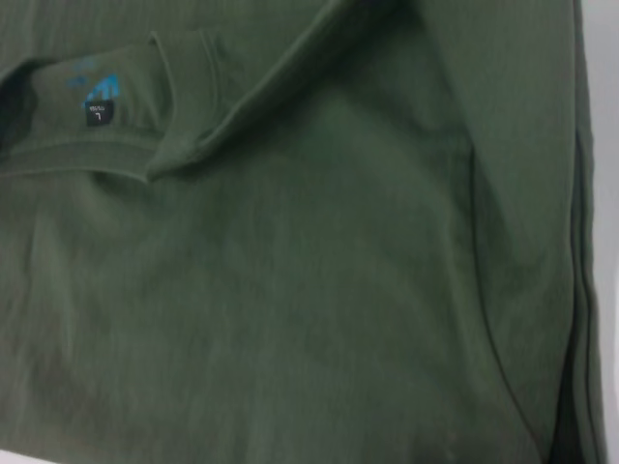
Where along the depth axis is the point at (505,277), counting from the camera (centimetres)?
Roughly 20.6 cm.
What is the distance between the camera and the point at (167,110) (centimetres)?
30.9 cm, roughly.
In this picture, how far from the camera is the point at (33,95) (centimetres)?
The point at (33,95) sits about 36.9 cm away.
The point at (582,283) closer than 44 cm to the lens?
Yep
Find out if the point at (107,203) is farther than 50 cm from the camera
Nope
